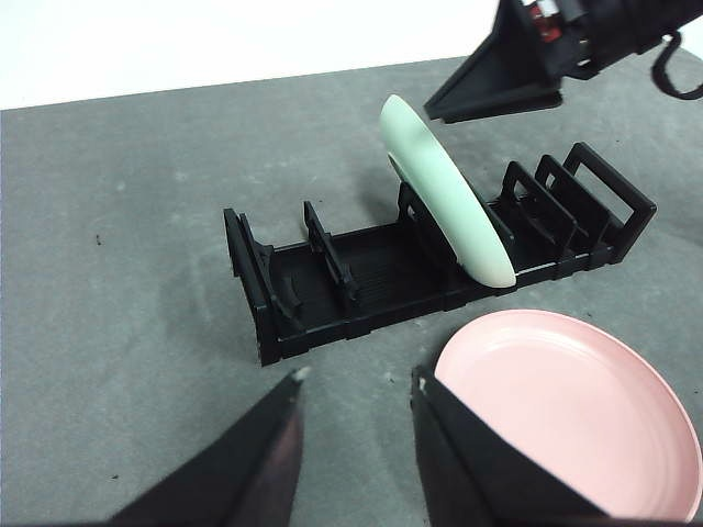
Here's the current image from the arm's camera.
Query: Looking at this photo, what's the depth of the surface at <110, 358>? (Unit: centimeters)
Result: 41.4
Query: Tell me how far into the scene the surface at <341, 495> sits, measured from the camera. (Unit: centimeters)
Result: 35.8
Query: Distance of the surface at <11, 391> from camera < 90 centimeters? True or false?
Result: true
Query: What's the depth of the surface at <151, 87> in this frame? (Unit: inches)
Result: 27.4
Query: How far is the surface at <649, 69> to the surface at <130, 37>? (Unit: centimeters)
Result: 85.8
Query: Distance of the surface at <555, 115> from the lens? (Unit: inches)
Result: 29.7
